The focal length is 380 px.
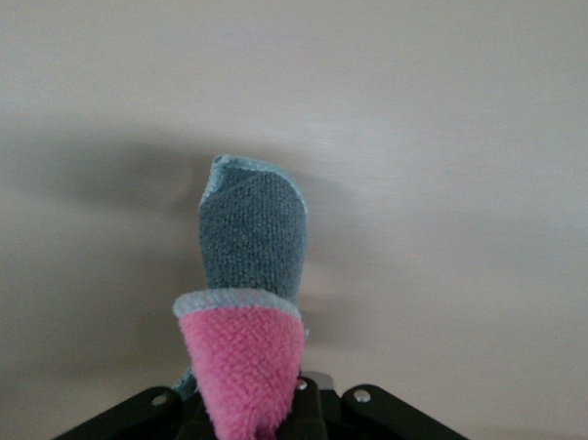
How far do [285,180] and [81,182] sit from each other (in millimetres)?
105

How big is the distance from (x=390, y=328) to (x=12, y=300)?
0.646 feet

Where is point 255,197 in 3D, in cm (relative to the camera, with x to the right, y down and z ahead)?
(-1.5, -0.9, 14.4)

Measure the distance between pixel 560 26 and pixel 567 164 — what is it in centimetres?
7.4

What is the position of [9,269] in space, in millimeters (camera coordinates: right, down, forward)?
(-141, 25, 187)

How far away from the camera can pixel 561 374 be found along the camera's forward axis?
227mm

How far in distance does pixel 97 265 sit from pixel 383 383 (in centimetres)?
16.9

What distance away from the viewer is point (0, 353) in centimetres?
19.2

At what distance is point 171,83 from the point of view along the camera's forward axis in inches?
7.17

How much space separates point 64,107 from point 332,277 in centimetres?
15.7

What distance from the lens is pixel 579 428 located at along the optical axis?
0.23 m

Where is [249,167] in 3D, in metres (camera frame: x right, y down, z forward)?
(-0.018, -0.022, 0.155)

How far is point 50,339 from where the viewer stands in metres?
0.19

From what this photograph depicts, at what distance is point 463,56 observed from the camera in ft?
0.64

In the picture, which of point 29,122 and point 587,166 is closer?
point 29,122

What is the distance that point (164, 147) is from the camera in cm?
18.6

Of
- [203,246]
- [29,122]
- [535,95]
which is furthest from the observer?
[535,95]

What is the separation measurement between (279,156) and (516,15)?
5.70 inches

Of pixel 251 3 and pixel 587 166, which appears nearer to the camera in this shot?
pixel 251 3

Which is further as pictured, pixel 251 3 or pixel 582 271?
pixel 582 271

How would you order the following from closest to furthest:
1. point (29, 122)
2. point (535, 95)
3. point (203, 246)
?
point (203, 246)
point (29, 122)
point (535, 95)

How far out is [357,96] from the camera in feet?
0.63

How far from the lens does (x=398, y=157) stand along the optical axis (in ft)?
0.65
